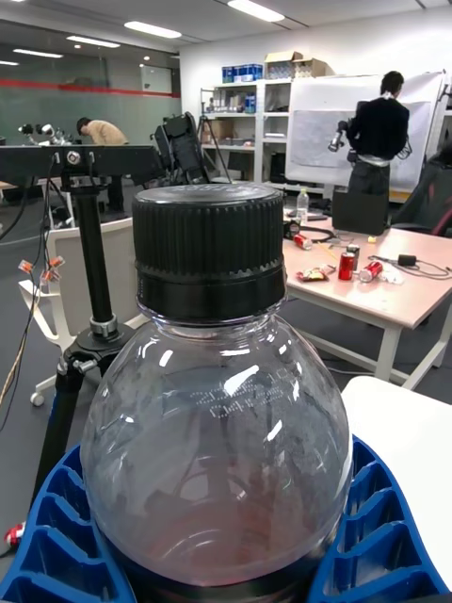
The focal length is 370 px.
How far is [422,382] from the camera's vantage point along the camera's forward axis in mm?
2026

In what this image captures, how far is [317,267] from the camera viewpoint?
156.4 centimetres

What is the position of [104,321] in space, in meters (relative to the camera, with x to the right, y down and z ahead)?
(-0.200, 0.031, 0.614)

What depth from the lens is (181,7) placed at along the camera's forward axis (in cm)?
525.3

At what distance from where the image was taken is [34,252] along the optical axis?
4.03m

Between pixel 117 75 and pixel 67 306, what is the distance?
6692mm

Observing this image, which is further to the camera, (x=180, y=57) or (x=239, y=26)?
(x=180, y=57)

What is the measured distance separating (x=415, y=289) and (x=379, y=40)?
5.95 m

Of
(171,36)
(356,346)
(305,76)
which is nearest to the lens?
(356,346)

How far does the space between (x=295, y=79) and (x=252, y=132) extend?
149.6 centimetres

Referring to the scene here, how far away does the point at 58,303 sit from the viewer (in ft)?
5.15

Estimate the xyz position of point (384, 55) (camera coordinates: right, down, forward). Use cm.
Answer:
(243.3, -376.2, 555.2)

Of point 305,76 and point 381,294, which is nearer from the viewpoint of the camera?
point 381,294

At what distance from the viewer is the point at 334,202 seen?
205.6 centimetres

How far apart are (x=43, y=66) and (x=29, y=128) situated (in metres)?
1.93

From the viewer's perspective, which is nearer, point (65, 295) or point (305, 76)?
point (65, 295)

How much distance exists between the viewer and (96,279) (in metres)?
0.58

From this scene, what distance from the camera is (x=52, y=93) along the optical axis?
6159 mm

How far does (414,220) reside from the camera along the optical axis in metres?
2.62

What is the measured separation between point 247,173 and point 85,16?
362.0cm

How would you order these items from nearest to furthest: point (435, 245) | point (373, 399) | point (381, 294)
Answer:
point (373, 399) → point (381, 294) → point (435, 245)

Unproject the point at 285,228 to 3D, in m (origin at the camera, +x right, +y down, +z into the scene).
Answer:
(0.322, -0.391, 1.935)

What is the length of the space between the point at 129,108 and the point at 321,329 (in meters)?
6.34
